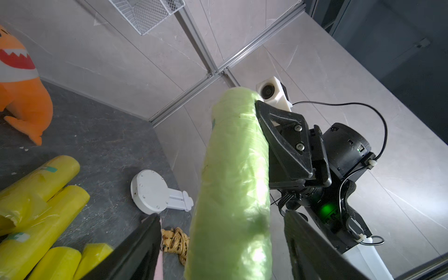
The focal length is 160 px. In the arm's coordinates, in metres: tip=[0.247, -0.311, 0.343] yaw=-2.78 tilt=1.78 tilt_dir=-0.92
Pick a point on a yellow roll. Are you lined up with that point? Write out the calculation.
Yellow roll: pixel (56, 266)
Where the gripper would land, going straight down: (223, 222)
Error right in the picture ≈ -0.028 m
Error up in the picture ≈ 0.113 m, ignoring height (the point only appears below the landing spot because of the viewpoint)
Picture right, in the arm's axes = (cos(yaw), sin(yaw)) = (cos(-2.78), sin(-2.78)) = (-0.935, -0.354)
Picture up, in the arm's axes = (-sin(yaw), cos(yaw)) = (0.354, -0.935)
Move = error right * picture right + error up * picture up = -0.028 * (-0.935, -0.354) + 0.113 * (0.354, -0.935) = (0.066, -0.096) m
Goal = tip + move = (0.247, -0.311) + (0.066, -0.096) = (0.313, -0.407) m
Distance to move = sqrt(0.066^2 + (-0.096)^2) = 0.116 m
Lined up (within 0.02 m)? 0.116 >= 0.02, so no
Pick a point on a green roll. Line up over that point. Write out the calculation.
Green roll: pixel (229, 249)
Where the gripper would land, going straight down: (223, 222)
Error right in the picture ≈ -0.001 m
Error up in the picture ≈ -0.023 m
Picture right, in the arm's axes = (cos(yaw), sin(yaw)) = (cos(-2.78), sin(-2.78)) = (-0.935, -0.354)
Picture up, in the arm's axes = (-sin(yaw), cos(yaw)) = (0.354, -0.935)
Move = error right * picture right + error up * picture up = -0.001 * (-0.935, -0.354) + (-0.023) * (0.354, -0.935) = (-0.007, 0.022) m
Goal = tip + move = (0.247, -0.311) + (-0.007, 0.022) = (0.240, -0.289) m
Distance to move = sqrt((-0.007)^2 + 0.022^2) = 0.023 m
Lined up before the move (within 0.02 m)? 0.023 >= 0.02, so no
